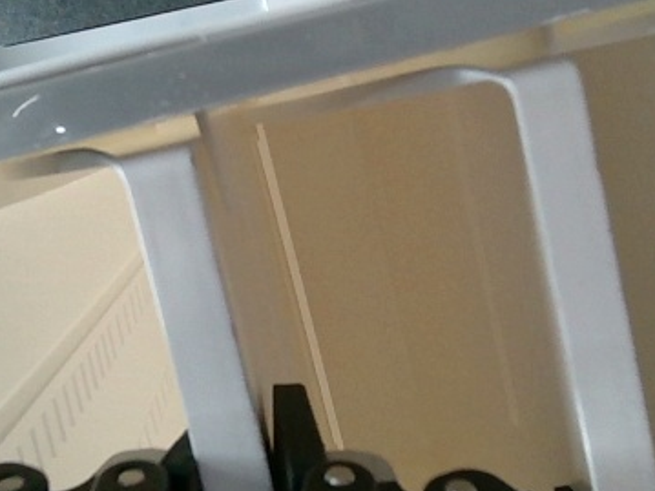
Query: Measure how far pixel <469, 440> and pixel <234, 482> are from each other. Report lengths in millimetres.
Result: 175 millimeters
Query: Please report the distance between the lens and pixel <615, 57>. Report lengths in millimetres.
Result: 191 millimeters
Query: Tell me how far into the scene pixel <469, 440> sits, measured from the camera. Report lengths in millimetres.
Result: 282 millimeters
